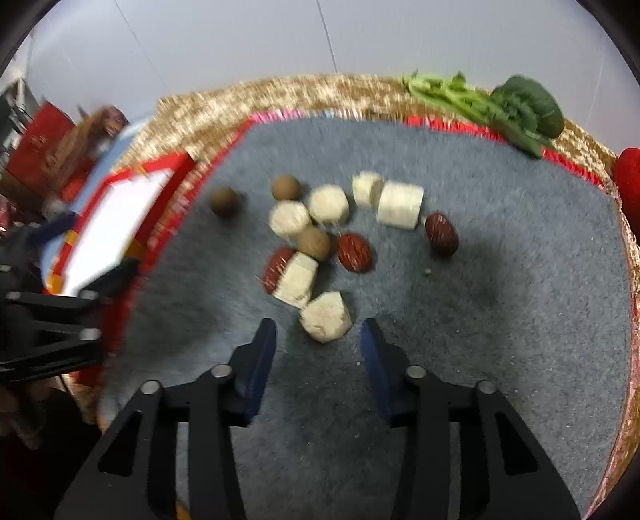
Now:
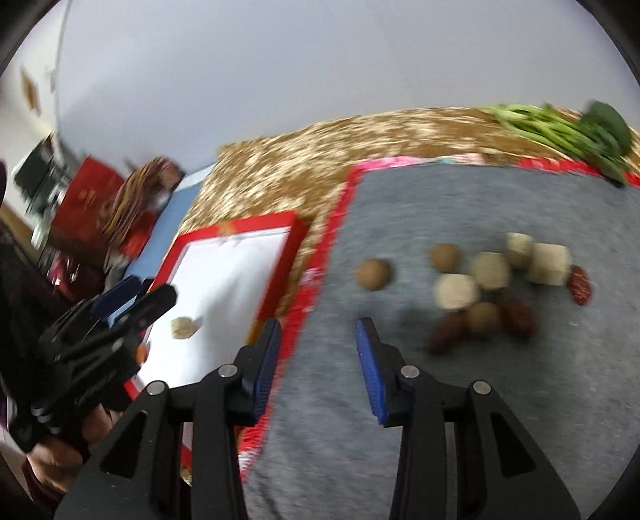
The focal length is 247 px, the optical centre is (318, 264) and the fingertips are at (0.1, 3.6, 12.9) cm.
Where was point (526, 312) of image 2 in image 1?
[364, 246]
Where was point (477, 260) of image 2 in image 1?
[316, 193]
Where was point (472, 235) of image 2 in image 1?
[325, 175]
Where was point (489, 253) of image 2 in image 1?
[329, 188]
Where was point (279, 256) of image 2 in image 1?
[160, 190]
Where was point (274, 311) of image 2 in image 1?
[148, 234]
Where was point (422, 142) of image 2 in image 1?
[320, 101]
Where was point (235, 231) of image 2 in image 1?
[143, 172]
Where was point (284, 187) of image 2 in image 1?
[195, 136]
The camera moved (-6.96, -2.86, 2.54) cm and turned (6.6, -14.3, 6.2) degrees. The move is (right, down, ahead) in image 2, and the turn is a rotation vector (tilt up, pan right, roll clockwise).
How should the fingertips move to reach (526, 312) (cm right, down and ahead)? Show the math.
Match in image 1: (364, 246)
Lens distortion: too large to triangulate
Estimated depth: about 10.8 cm
Right of the camera: about 12.7 cm
Down from the camera: about 2.9 cm
From the fingertips = (right, down, depth) - fingertips = (12.7, 2.9, 10.8) - (0.1, 3.6, 12.9) = (12.6, -0.7, -2.1) cm
Is that point where the fingertips would close? no
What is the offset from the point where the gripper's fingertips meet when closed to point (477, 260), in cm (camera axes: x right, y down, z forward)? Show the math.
Match in image 1: (316, 193)
Lens distortion: too large to triangulate
Estimated depth: about 13.7 cm
Right of the camera: about 10.4 cm
Down from the camera: about -0.3 cm
From the fingertips = (right, down, depth) - fingertips = (10.4, -0.3, 13.7) - (0.1, 3.6, 12.9) = (10.3, -3.9, 0.8) cm
Is that point where the fingertips would close? no
